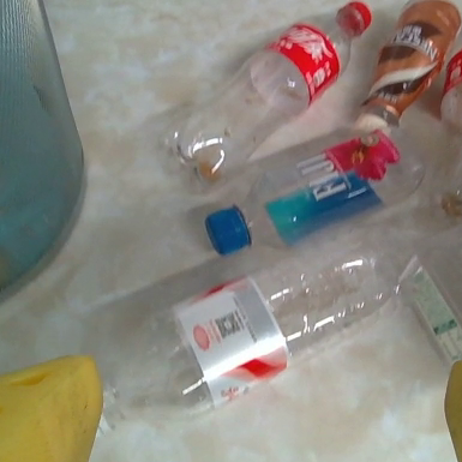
[request] To shift a zoomed-in viewing window from the blue cap at <226, 225> over to the blue-capped bottle at <324, 181>, would the window move left or right?
A) left B) right
[reply] B)
[request] Seen by the camera, which item is not farther left, the blue cap at <226, 225> or the blue-capped bottle at <324, 181>?
A) the blue cap B) the blue-capped bottle
[reply] B)
